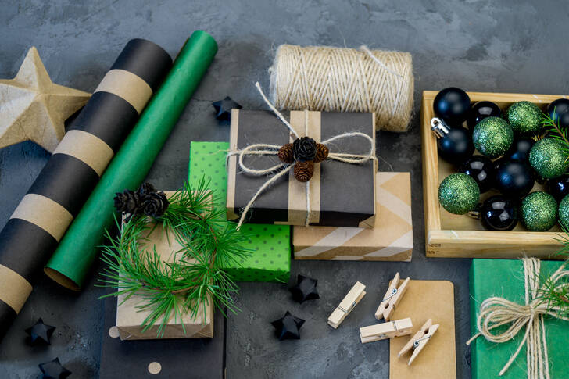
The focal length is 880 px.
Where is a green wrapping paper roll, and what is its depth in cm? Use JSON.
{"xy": [131, 162], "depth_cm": 118.4}
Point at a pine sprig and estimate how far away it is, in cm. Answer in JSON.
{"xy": [183, 264], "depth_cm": 107.8}
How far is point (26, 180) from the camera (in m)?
1.22
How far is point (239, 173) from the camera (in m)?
1.12
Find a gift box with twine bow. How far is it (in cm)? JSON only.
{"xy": [302, 169], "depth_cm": 108.5}
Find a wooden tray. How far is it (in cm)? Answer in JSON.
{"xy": [464, 227], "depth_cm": 117.9}
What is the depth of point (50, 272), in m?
1.15
